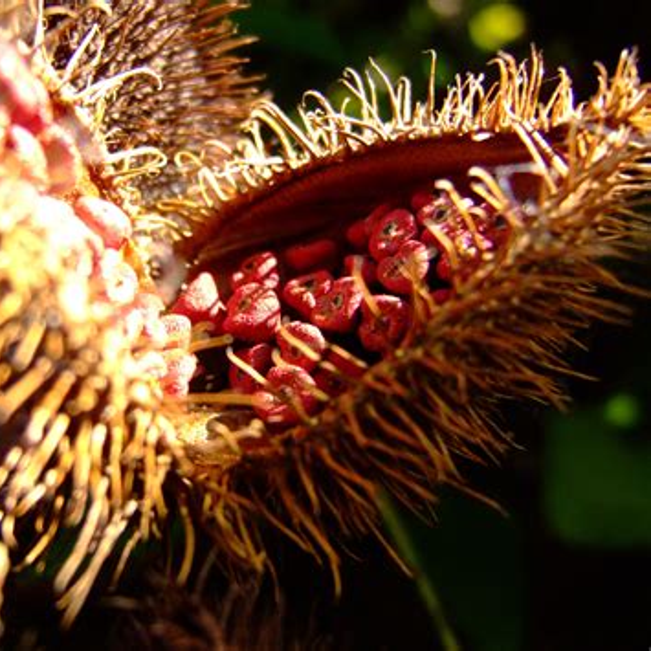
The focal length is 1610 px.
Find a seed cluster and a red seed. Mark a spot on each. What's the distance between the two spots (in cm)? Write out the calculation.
Seed cluster: at (336, 299), depth ≈ 10.8 cm
Red seed: at (10, 83), depth ≈ 9.3 cm
Offset across the image ≈ 2.4 cm
Depth offset = 10.8 - 9.3 = 1.5 cm
Total distance = √(offset across the image² + depth offset²) = √(2.4² + 1.5²) = 2.8 cm
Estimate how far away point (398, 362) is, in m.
0.10
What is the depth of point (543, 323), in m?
0.10
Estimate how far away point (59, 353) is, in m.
0.09
